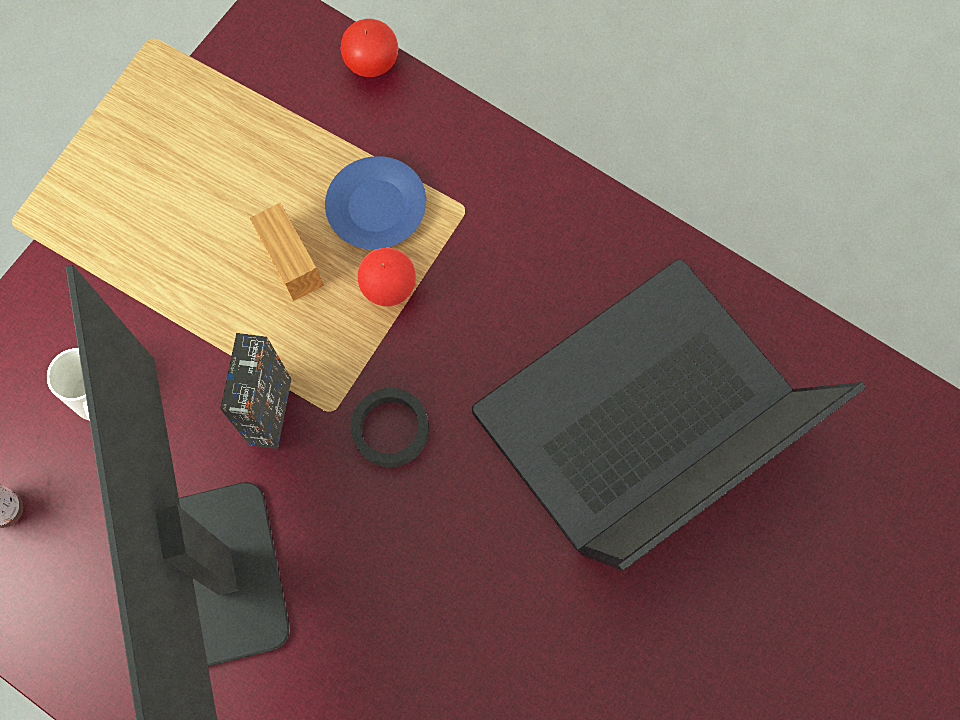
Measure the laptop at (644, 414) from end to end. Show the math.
True size ~ 35.3 cm
Opposite edges: (536, 496), (748, 337)
Size in pixels = sqrt((748 - 536)**2 + (496 - 337)**2) = 265 px
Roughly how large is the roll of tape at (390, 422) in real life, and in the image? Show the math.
True size ~ 10.4 cm
Opposite edges: (390, 388), (390, 466)
Size in pixels = 466 - 388 = 78 px
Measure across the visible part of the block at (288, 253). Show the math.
True size ~ 12.4 cm
Opposite edges: (265, 210), (309, 292)
Size in pixels = sqrt((309 - 265)**2 + (292 - 210)**2) = 93 px
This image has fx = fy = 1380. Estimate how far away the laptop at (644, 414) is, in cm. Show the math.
Depth = focal length * true size / size in pixels = 1380 * 35.3 / 265 = 183.8 cm
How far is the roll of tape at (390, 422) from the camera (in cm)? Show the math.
Depth = focal length * true size / size in pixels = 1380 * 10.4 / 78 = 184.0 cm
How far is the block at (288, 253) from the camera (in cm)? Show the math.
Depth = focal length * true size / size in pixels = 1380 * 12.4 / 93 = 184.0 cm
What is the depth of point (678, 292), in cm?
184.6
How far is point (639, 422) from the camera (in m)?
1.792
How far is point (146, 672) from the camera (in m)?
1.316
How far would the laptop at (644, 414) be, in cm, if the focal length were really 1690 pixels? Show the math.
Depth = focal length * true size / size in pixels = 1690 * 35.3 / 265 = 225.1 cm
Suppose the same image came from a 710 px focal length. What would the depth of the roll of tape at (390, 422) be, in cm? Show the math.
Depth = focal length * true size / size in pixels = 710 * 10.4 / 78 = 94.7 cm
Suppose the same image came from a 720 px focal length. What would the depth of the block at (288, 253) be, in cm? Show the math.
Depth = focal length * true size / size in pixels = 720 * 12.4 / 93 = 96.0 cm
